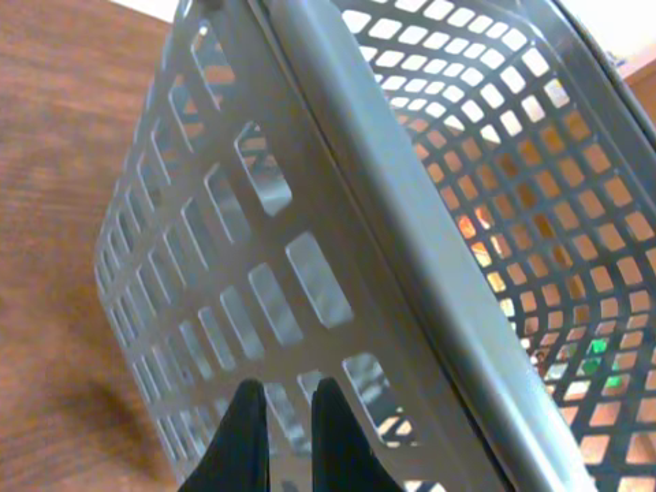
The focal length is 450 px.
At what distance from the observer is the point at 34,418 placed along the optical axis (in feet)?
0.84

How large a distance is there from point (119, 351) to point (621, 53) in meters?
0.95

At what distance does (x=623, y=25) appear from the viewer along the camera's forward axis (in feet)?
2.51

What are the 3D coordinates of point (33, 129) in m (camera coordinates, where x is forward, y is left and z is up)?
(0.329, 0.226, 0.090)

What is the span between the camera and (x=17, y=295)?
0.28 metres

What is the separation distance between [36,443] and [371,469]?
0.890 ft

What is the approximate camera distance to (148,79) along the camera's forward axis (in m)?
0.42

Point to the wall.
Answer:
(390, 205)

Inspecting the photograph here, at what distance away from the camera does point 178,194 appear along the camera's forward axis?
0.17 meters

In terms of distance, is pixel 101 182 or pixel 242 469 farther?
pixel 101 182

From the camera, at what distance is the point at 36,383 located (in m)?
0.26

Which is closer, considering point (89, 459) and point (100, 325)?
point (89, 459)

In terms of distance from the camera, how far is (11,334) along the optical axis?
0.27m

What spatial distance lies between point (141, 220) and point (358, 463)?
16.8 centimetres

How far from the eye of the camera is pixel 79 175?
337 mm

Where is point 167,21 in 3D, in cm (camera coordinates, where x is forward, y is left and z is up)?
(47.4, 17.5, 24.5)

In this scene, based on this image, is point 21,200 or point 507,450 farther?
point 21,200

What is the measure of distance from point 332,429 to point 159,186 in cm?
13.5
